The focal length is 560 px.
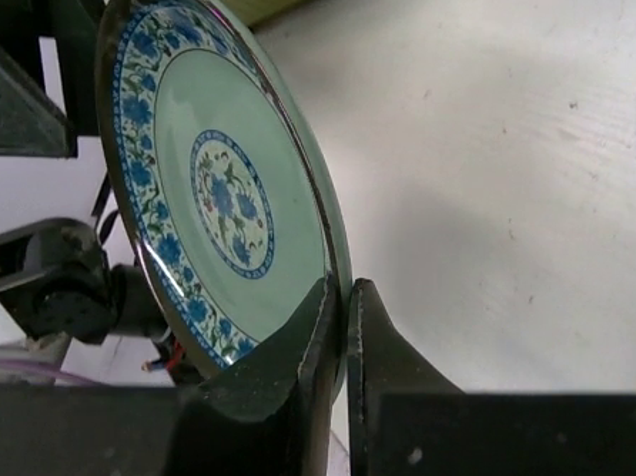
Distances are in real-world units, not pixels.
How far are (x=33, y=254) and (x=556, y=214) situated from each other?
0.369m

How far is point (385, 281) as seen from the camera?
1.073 feet

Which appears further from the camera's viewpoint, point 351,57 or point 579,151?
point 351,57

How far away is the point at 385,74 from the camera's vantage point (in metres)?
0.367

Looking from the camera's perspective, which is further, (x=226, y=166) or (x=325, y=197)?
(x=226, y=166)

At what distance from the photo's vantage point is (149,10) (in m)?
0.177

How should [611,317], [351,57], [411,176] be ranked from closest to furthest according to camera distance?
[611,317] < [411,176] < [351,57]

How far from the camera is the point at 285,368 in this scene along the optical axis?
0.287 ft

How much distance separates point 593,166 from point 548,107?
42 mm

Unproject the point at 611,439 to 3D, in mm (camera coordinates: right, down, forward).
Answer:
(17, 12, 31)

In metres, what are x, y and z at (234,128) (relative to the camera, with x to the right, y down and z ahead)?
(-0.027, -0.036, 0.188)

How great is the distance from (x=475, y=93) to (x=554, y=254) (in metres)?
0.106

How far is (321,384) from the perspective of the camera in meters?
0.081

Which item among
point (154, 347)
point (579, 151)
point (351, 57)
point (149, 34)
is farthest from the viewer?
point (154, 347)

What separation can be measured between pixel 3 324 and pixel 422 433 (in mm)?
465

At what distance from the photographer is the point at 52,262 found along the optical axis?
0.425 meters

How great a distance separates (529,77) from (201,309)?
0.639 feet

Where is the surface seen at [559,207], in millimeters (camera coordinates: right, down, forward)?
(111, -14, 247)

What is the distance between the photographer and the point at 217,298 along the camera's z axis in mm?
219

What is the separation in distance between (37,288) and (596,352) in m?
0.375

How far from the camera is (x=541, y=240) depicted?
25.1cm

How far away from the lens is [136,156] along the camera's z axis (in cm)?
23.2

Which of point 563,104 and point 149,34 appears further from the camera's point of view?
point 563,104
